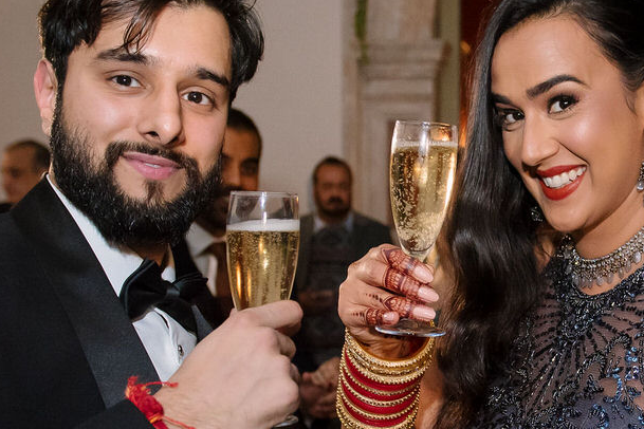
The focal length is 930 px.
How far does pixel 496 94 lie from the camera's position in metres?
1.58

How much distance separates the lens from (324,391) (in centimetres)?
213

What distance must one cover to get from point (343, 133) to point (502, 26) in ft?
13.3

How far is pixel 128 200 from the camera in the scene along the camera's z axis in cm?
127

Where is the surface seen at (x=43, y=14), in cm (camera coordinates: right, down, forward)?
(-41, -29, 144)

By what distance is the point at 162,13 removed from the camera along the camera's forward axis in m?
1.35

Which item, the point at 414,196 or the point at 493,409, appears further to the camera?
the point at 493,409

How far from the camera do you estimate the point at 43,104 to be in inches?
57.4

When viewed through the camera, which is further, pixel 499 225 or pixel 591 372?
pixel 499 225

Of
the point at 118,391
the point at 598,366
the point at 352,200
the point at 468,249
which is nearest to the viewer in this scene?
the point at 118,391

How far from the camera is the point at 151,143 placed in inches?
50.5

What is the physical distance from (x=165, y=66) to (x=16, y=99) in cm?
507

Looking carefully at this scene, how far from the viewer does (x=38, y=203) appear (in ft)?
4.25

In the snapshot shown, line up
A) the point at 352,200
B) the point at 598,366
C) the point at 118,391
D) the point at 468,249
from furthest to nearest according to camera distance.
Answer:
the point at 352,200 → the point at 468,249 → the point at 598,366 → the point at 118,391

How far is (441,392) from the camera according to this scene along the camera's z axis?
169cm

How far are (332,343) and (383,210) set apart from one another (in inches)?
45.3

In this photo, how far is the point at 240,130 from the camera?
4.21m

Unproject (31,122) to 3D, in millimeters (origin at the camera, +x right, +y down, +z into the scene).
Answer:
(-1818, -569, 6102)

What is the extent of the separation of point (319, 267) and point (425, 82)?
1417 mm

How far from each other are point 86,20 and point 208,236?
14.1 feet

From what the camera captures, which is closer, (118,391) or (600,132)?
(118,391)

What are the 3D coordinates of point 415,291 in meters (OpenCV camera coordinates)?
(0.13, 0.11, 1.32)

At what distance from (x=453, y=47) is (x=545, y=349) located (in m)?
4.55
